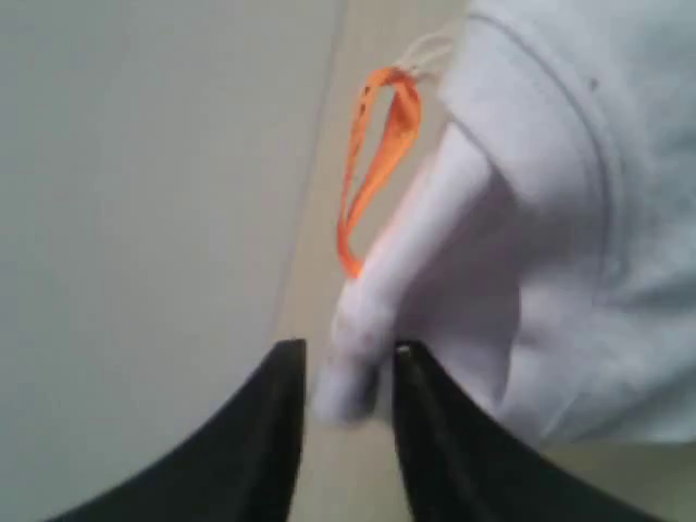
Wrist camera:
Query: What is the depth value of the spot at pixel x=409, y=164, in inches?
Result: roughly 11.7 in
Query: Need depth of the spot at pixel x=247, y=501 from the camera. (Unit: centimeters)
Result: roughly 6.2 cm
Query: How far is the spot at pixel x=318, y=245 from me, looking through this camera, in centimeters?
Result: roughly 37.3 cm
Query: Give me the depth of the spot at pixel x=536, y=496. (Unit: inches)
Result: roughly 2.5 in
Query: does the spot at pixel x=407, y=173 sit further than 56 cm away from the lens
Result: no
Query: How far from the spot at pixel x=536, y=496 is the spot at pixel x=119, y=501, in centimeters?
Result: roughly 4.8 cm
